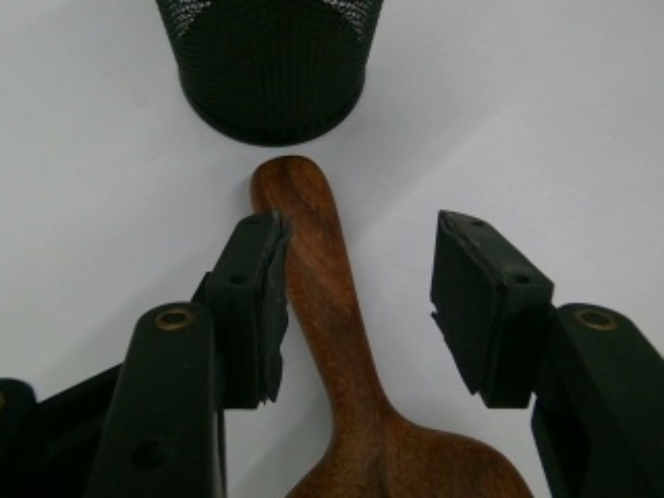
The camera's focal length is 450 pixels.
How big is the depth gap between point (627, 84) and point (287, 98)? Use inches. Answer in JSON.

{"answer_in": 2.1}

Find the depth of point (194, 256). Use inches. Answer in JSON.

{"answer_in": 7.0}

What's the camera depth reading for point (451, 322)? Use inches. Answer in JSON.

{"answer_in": 3.9}

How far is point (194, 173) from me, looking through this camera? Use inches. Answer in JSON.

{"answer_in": 7.4}

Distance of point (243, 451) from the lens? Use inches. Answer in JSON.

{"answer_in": 6.2}

